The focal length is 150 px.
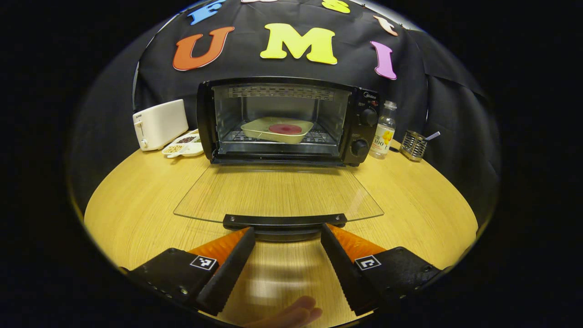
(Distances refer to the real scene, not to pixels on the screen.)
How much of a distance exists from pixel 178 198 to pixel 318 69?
66.1 cm

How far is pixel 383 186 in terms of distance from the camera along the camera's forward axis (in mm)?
244

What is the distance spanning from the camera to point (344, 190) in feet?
0.763

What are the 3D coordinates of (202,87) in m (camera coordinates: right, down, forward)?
(-0.143, -0.146, 0.171)

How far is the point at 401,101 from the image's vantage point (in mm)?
543

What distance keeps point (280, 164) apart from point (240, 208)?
134 mm

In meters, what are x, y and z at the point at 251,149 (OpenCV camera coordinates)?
(-0.075, -0.039, 0.278)

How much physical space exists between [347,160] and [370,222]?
0.151m

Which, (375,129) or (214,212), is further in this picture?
(375,129)

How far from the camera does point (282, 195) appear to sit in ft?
0.709

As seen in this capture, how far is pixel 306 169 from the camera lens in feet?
0.930

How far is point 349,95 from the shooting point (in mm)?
205

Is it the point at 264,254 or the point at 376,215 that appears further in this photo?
the point at 376,215

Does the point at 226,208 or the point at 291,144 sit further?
the point at 291,144

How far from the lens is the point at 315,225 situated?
0.144m

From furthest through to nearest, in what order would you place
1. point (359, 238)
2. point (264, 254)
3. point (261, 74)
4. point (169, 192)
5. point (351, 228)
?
point (261, 74) → point (169, 192) → point (351, 228) → point (264, 254) → point (359, 238)

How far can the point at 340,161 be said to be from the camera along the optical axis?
0.929 ft

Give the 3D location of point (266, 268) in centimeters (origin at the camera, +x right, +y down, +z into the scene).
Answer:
(-2.4, 11.8, 11.4)

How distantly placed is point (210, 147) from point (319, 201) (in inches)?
8.72

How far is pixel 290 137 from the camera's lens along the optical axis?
0.277m

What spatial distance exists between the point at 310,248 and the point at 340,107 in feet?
0.846

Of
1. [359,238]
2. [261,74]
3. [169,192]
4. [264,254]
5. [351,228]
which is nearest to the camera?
[359,238]

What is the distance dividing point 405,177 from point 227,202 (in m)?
0.384
